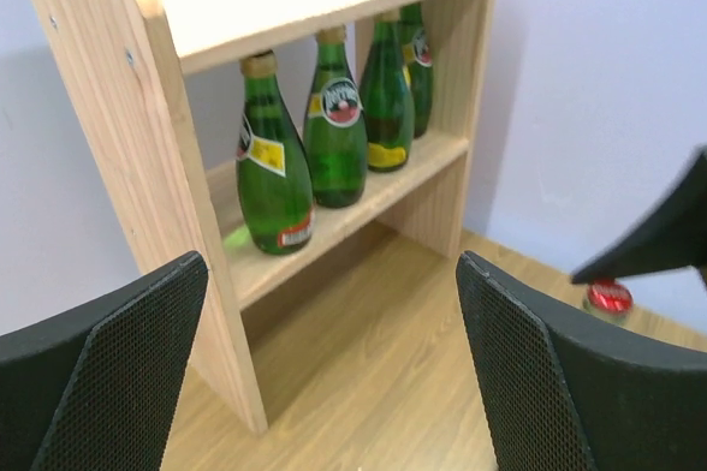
Question: Forward gap along the approach axis between gripper tips and the bottle located at 271,162 (cm)? Digits only.
Answer: 19.2

Question: Should the jaws be shifted right to match up with the bottle located at 271,162?
Answer: no

Question: please estimate depth for the red cap
[cm] Digits only.
Answer: 30.4

Question: Is the red cap leftwards compared to the claw?
Answer: no

